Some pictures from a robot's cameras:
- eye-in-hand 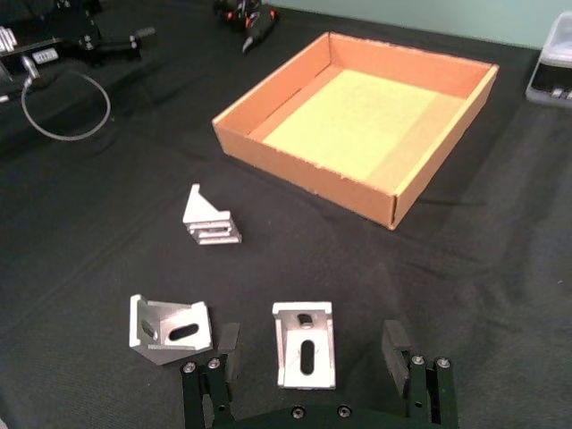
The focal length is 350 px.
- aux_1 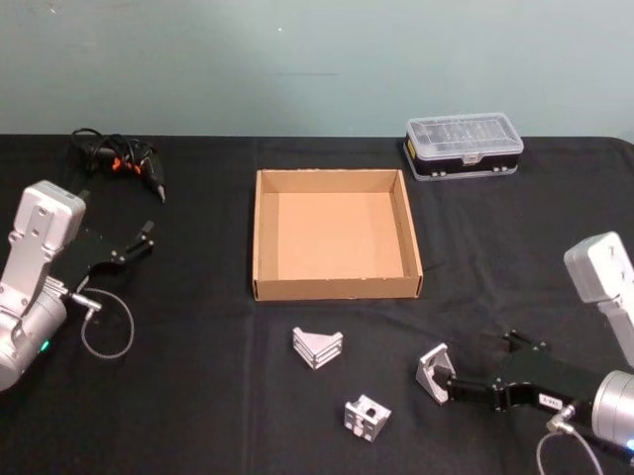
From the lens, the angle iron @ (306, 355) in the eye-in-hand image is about 22.6 cm away.
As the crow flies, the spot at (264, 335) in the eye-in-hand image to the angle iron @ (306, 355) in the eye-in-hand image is 3.4 cm.
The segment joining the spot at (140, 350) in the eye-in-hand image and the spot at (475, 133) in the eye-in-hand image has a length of 34.4 cm.
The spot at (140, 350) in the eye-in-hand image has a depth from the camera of 21.5 cm.
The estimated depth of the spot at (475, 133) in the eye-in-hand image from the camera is 34.2 cm.
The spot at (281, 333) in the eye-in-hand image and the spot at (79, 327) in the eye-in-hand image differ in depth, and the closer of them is the spot at (281, 333) in the eye-in-hand image.
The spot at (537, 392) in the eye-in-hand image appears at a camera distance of 20.1 cm.
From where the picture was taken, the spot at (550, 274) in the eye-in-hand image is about 24.3 cm away.
